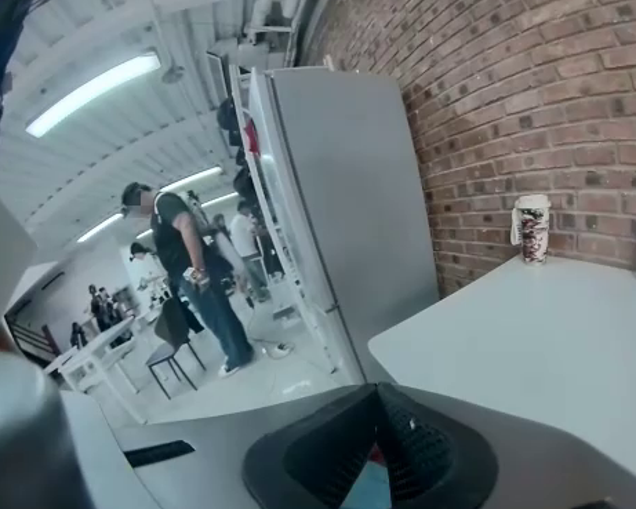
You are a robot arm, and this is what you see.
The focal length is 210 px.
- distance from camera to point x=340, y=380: 121.7cm
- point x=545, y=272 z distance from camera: 31.3cm
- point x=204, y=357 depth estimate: 231.9cm
